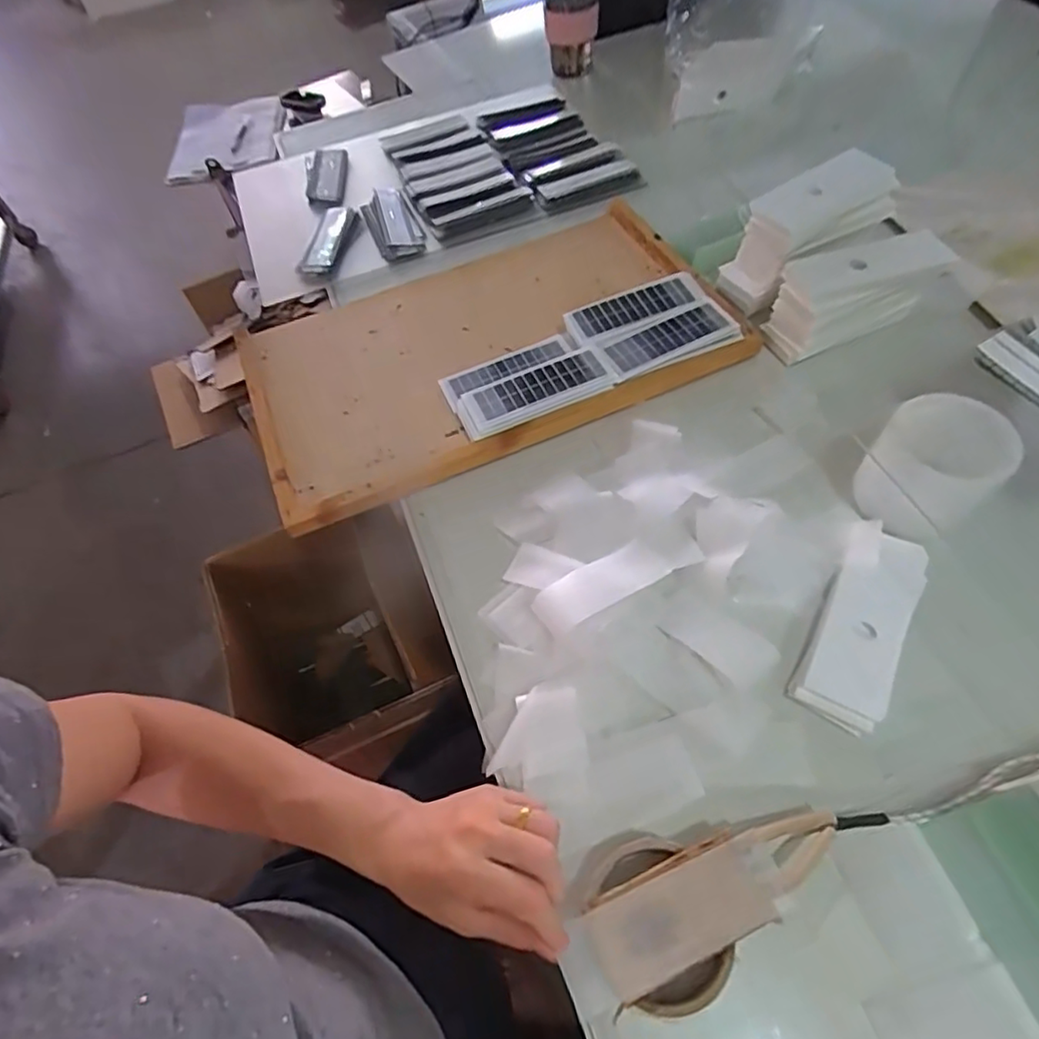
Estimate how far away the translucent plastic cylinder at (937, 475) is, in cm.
48.7
